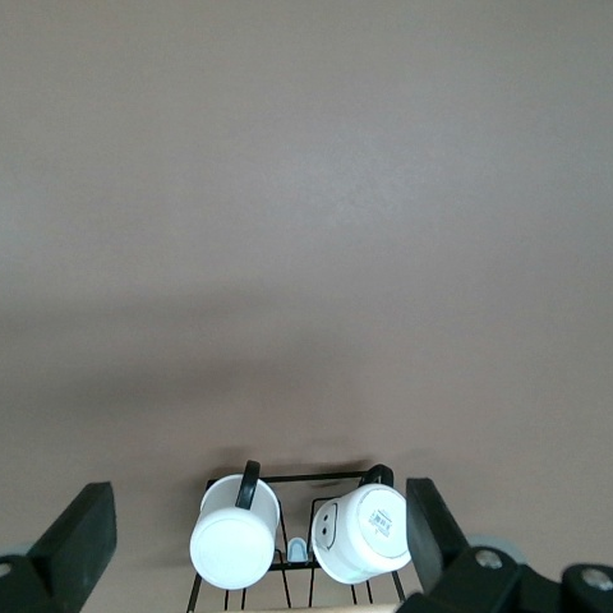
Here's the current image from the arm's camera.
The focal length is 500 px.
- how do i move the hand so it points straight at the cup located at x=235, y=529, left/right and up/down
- 4.5 cm left, 20.0 cm down
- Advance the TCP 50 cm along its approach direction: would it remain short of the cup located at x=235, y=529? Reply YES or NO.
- NO
